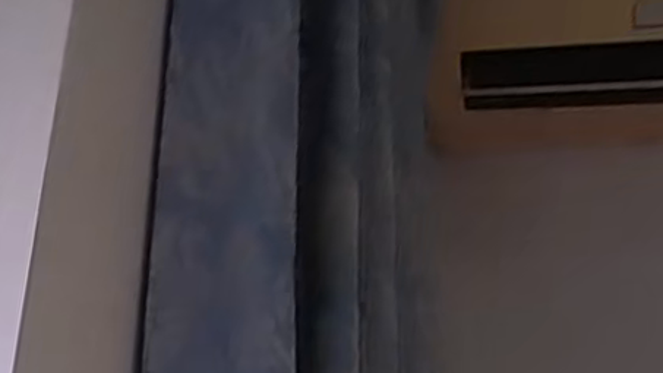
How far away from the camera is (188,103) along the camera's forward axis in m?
0.542

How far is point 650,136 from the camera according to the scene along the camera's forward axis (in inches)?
42.07

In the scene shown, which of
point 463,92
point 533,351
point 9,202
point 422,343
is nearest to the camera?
point 9,202

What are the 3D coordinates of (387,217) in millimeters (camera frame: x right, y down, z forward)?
(37, 20, 646)

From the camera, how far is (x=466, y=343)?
123.5 centimetres

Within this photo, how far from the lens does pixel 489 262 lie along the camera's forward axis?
1215mm

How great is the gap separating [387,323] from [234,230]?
0.503 feet

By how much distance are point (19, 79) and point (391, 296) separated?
0.291 m

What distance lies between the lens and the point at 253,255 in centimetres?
51.1

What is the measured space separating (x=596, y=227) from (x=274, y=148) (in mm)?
716

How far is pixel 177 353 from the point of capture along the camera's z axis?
1.639ft

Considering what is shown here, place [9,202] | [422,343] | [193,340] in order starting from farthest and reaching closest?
[422,343] → [193,340] → [9,202]

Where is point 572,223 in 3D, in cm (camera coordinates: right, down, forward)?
(28.3, 4.3, 115.9)

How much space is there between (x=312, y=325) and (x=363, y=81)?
168 mm

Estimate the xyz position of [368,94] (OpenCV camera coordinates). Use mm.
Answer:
(24, -60, 640)

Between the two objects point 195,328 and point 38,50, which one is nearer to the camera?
point 38,50

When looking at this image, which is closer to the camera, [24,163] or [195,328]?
[24,163]

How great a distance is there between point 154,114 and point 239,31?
6.8cm

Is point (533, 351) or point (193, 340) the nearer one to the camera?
point (193, 340)

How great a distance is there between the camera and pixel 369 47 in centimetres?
66.0

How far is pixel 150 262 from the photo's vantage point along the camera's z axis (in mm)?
516

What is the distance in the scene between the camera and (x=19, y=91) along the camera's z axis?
1.448ft

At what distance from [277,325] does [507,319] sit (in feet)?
2.459
